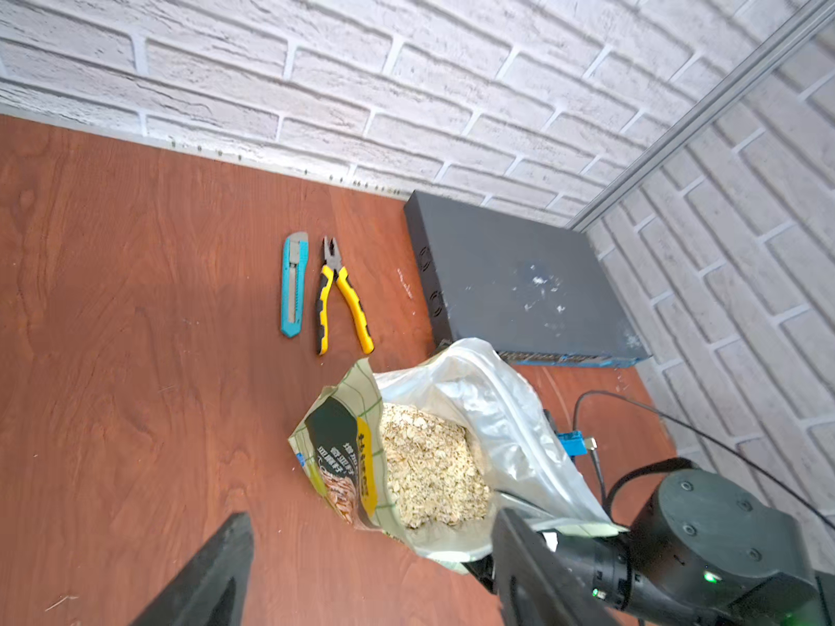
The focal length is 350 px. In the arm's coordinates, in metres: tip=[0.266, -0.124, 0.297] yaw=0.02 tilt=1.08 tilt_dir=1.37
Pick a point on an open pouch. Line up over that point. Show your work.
Open pouch: pixel (343, 461)
Going straight down, the gripper lands at: (255, 549)
Gap right in the picture ≈ 0.031 m
Gap up in the picture ≈ 0.044 m
Picture right, in the arm's axes = (cos(yaw), sin(yaw)) = (cos(0.02), sin(0.02)) = (1.000, 0.020)
Picture up, in the arm's axes = (-sin(yaw), cos(yaw)) = (-0.020, 1.000)
Move = gap right × picture right + gap up × picture up = 0.031 × (1.000, 0.020) + 0.044 × (-0.020, 1.000) = (0.030, 0.045) m
Target = tip + move = (0.266, -0.124) + (0.030, 0.045) = (0.296, -0.079) m
Distance to move = √(0.030² + 0.045²) = 0.054 m
Lined up to begin with (within 0.02 m)? 0.054 ≥ 0.02, so no
